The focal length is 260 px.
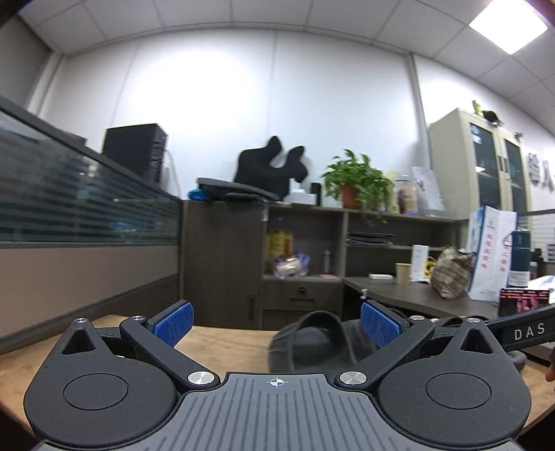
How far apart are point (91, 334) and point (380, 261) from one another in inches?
66.04

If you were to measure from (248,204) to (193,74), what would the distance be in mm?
1229

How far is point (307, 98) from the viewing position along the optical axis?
1.618 m

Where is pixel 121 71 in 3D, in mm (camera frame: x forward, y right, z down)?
(1531, -1322, -1429)

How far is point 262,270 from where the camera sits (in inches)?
48.89

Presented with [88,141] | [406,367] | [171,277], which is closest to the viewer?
[406,367]

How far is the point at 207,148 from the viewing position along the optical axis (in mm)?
1571

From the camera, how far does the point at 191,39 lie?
1569 mm

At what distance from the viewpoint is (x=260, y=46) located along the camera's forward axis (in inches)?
63.11

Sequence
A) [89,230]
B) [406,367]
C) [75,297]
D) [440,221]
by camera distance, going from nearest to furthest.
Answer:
[406,367], [75,297], [89,230], [440,221]

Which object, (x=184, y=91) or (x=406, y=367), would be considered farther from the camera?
(x=184, y=91)

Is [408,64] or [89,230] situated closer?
[89,230]

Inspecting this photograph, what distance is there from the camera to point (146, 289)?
83.8cm

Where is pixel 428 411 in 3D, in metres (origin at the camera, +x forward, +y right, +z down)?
(0.042, 0.034, 0.039)

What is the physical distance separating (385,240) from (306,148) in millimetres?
787

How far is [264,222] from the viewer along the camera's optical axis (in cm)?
124.4

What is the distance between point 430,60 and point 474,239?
6.530 feet

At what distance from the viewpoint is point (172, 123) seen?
1559 mm

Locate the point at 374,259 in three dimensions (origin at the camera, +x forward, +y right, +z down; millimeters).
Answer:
(1577, 621, 120)

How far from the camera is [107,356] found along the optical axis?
6.0cm

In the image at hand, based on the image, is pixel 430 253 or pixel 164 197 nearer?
pixel 164 197

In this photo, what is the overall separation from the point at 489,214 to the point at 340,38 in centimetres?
192.5

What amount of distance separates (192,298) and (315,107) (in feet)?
4.780
